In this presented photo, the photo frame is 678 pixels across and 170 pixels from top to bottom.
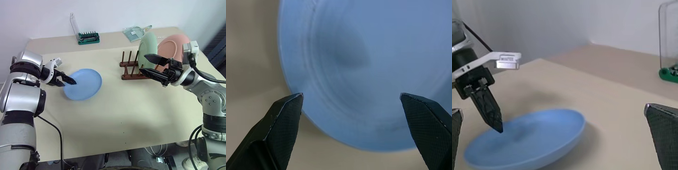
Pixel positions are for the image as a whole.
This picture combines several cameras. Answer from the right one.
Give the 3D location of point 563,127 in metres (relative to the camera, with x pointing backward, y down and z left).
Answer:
(-0.430, 0.069, 0.002)

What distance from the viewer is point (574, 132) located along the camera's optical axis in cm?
40.3

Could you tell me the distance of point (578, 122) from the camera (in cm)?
41.6

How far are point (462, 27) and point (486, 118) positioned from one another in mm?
149

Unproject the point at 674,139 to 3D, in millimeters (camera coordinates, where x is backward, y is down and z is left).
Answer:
(-85, 17, -33)

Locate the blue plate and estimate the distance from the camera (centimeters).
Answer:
[527, 142], 42.1 centimeters

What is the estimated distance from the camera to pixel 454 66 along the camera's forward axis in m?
0.407

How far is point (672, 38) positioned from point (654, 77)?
9.4 centimetres

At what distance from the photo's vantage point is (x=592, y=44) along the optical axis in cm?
91.4

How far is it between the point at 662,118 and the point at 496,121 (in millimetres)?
346

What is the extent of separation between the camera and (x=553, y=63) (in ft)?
2.645

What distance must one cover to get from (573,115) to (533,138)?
75 millimetres

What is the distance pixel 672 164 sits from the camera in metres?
0.086

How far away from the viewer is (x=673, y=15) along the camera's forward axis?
613mm

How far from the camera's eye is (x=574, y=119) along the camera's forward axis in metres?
0.428
